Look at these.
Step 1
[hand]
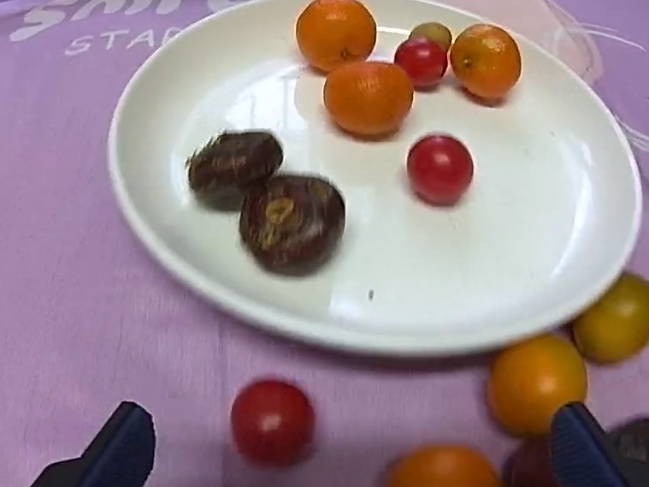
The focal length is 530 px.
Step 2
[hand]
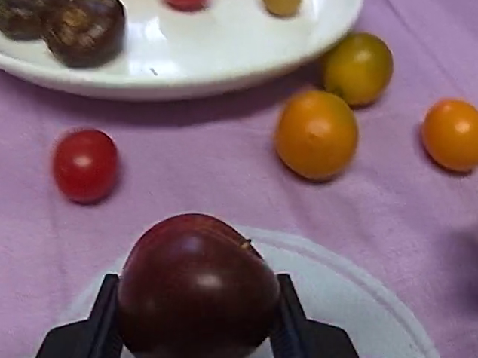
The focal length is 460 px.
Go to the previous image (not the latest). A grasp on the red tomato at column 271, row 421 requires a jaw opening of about 2.8 cm.
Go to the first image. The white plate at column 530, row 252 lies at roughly 22.9 cm from the camera.
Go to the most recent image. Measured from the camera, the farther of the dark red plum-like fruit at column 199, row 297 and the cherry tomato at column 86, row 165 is the cherry tomato.
